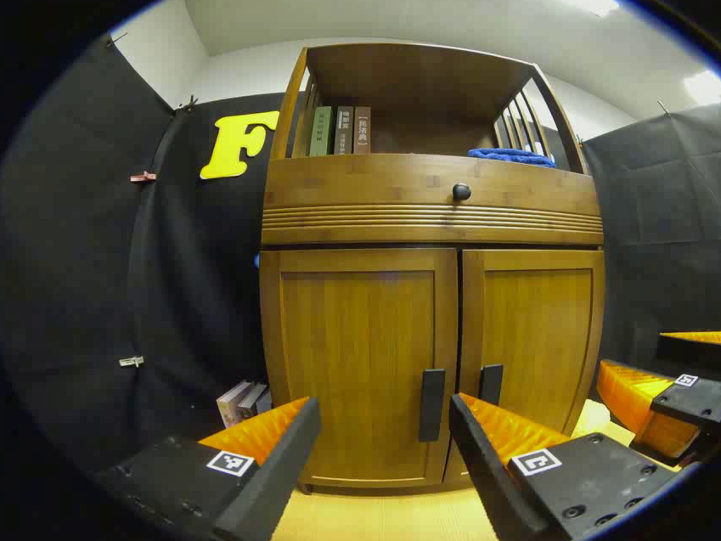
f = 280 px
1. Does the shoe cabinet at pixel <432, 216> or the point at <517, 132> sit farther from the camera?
point at <517, 132>
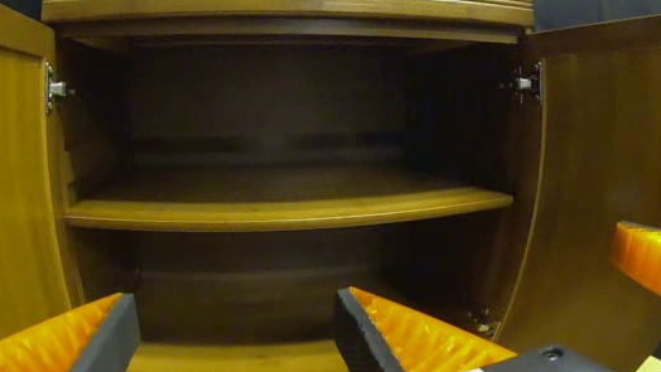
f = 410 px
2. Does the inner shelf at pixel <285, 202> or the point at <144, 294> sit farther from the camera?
point at <144, 294>
